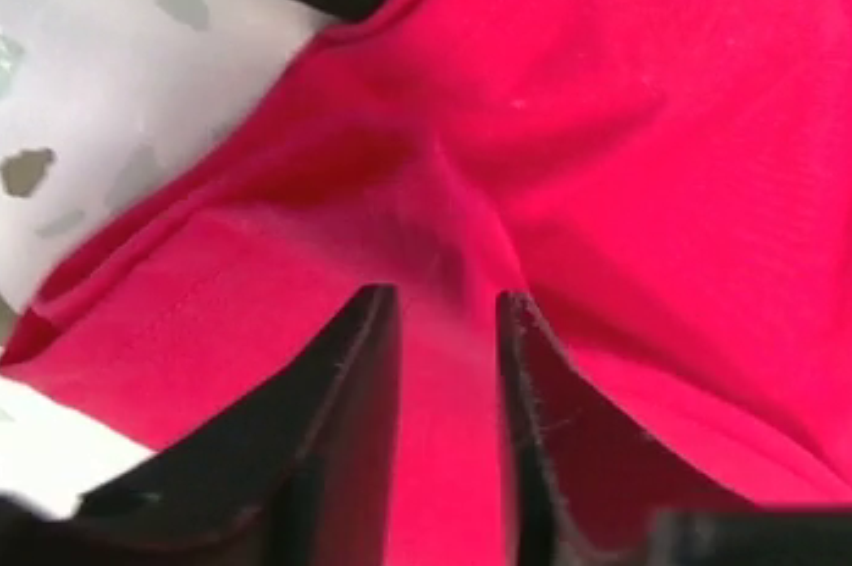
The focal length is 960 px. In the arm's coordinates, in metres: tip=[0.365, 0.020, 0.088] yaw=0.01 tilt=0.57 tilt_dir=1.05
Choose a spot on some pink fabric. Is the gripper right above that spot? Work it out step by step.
Pink fabric: pixel (819, 50)
Going straight down, the gripper lands at: (360, 157)
Offset right in the image ≈ 0.117 m
Offset up in the image ≈ 0.016 m
Image right, in the arm's axes = (cos(yaw), sin(yaw)) = (cos(0.01), sin(0.01)) = (1.000, 0.010)
Image up, in the arm's axes = (-sin(yaw), cos(yaw)) = (-0.010, 1.000)
Move = offset right · image right + offset up · image up = 0.117 · (1.000, 0.010) + 0.016 · (-0.010, 1.000) = (0.117, 0.017) m
Target = tip + move = (0.365, 0.020) + (0.117, 0.017) = (0.482, 0.037) m
Distance to move = √(0.117² + 0.017²) = 0.118 m
Lined up (within 0.02 m)? 0.118 ≥ 0.02, so no
